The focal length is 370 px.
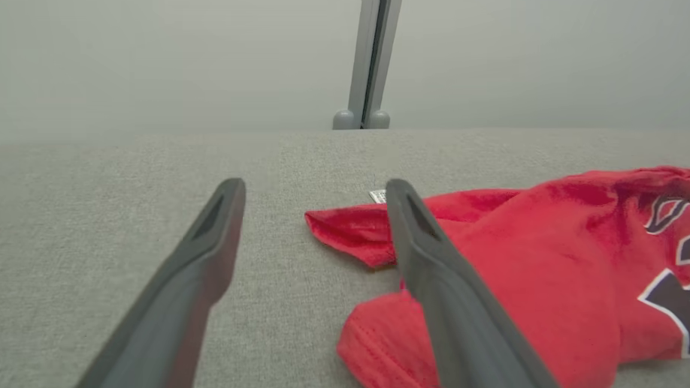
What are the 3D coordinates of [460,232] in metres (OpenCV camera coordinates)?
(0.070, 0.023, 0.232)

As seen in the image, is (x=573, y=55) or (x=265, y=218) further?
(x=573, y=55)

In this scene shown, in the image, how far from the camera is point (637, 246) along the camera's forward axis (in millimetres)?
219

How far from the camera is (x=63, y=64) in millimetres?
561

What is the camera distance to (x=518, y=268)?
19.4 centimetres

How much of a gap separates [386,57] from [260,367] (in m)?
0.57

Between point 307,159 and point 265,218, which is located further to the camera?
point 307,159

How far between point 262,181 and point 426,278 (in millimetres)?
243

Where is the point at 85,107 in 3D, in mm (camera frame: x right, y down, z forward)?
(-461, -152, 614)

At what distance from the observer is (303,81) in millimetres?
643

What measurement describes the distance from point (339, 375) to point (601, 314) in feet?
0.40

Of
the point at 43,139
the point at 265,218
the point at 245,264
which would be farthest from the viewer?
the point at 43,139

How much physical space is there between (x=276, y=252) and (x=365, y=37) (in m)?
0.48

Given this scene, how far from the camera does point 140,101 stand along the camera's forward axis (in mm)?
624

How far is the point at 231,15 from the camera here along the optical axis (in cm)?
55.2

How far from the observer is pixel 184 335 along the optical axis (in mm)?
64

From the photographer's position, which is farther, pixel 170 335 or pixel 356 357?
pixel 356 357

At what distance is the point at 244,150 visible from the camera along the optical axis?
349 millimetres

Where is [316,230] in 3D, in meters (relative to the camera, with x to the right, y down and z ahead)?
(-0.019, 0.025, 0.250)

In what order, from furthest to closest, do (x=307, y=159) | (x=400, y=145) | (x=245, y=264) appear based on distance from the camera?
(x=400, y=145)
(x=307, y=159)
(x=245, y=264)

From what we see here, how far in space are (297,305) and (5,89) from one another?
0.70m

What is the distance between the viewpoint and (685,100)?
0.79 metres

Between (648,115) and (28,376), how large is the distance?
1.06m
